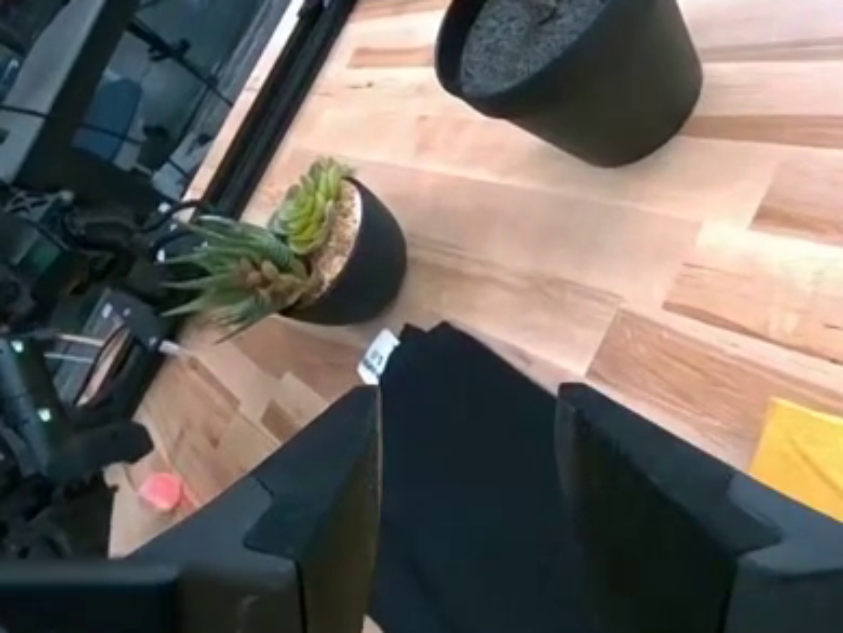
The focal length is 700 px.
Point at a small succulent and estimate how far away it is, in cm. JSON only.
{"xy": [303, 219], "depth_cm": 45.3}
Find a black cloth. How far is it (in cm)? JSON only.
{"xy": [480, 614], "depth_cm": 31.5}
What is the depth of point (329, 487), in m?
0.072
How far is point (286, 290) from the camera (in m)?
0.438
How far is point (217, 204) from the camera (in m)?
0.750
